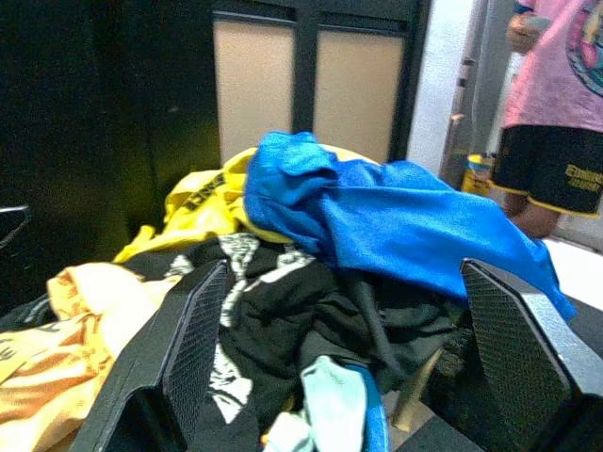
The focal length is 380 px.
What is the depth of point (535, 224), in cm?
105.4
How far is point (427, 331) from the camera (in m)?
0.287
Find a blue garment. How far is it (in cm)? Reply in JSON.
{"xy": [397, 221], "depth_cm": 29.9}
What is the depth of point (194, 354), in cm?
7.9
